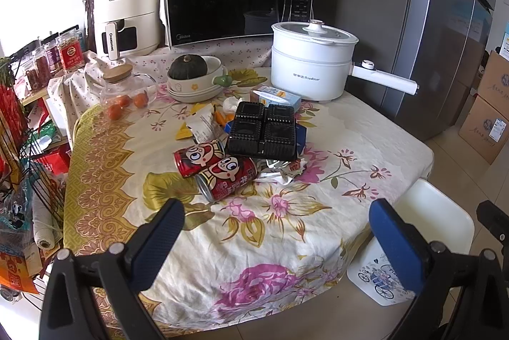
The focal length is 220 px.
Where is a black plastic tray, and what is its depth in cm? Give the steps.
Position in the image: (264, 132)
Edge pixels: (230, 127), (295, 134)
Size in pixels = √((295 - 230)² + (134 - 127)²) = 65 px
True size ≈ 9.9 cm
Depth = focal length × true size / size in pixels = 220 × 9.9 / 65 = 33.5 cm
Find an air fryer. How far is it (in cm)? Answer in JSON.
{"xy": [123, 14], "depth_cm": 45.8}
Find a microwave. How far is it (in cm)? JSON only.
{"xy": [236, 3], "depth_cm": 53.2}
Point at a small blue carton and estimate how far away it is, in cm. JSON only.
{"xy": [277, 98], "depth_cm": 49.9}
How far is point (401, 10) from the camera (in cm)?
48.3
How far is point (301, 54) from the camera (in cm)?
48.1
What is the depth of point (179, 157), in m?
0.324
